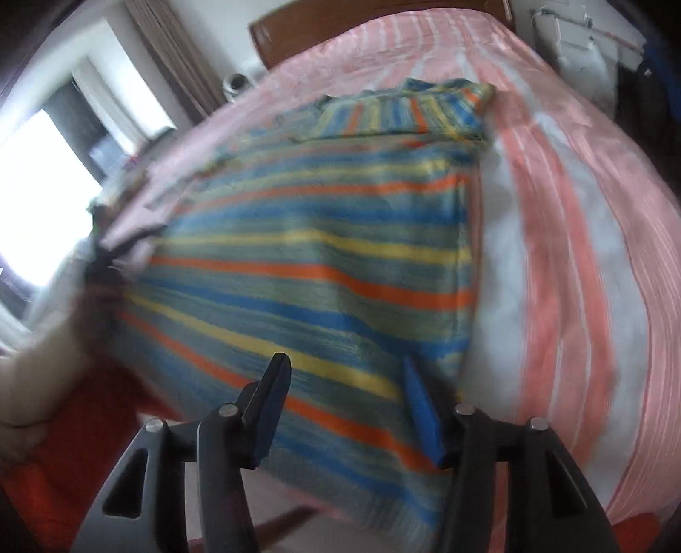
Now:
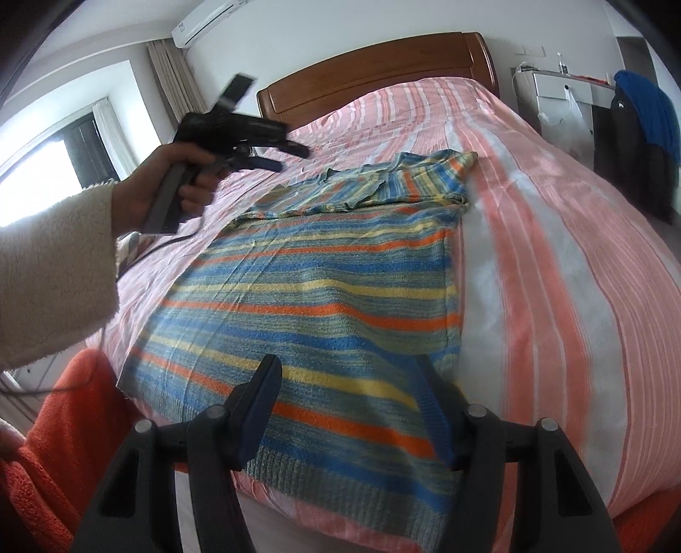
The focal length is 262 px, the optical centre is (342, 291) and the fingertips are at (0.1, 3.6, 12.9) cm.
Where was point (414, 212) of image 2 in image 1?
[421, 145]
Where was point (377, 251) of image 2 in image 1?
[375, 193]
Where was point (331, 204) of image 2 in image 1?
[325, 135]
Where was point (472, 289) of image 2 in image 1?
[490, 258]
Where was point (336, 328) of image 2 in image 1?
[323, 297]
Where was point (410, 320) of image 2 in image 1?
[411, 292]
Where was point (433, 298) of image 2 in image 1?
[441, 263]
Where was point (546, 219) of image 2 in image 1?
[578, 177]
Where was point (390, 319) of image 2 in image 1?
[386, 288]
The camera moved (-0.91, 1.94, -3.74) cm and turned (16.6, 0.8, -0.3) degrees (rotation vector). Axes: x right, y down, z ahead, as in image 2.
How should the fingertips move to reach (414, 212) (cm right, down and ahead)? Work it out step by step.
In image 1: (421, 145)
Lens distortion: too large to triangulate
Depth ~ 26.8 cm
Right of the camera ~ 7.8 cm
Down from the camera ~ -8.6 cm
From the fingertips = (right, down, depth) - fingertips = (7.8, -8.6, 26.8) - (0.1, 3.6, 12.9) = (7.7, -12.2, 13.9) cm
Would closing now pinch that exact spot? no
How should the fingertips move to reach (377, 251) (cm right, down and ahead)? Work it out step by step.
In image 1: (375, 193)
Lens distortion: too large to triangulate
Depth ~ 22.5 cm
Right of the camera = (x - centre x) * depth / focal length = (377 - 342) * 22.5 / 262 = 3.0 cm
Down from the camera = (y - centre y) * depth / focal length = (251 - 291) * 22.5 / 262 = -3.4 cm
From the fingertips = (right, down, depth) - fingertips = (3.0, -3.4, 22.5) - (0.1, 3.6, 12.9) = (2.9, -7.0, 9.6) cm
Would closing now pinch that exact spot? no
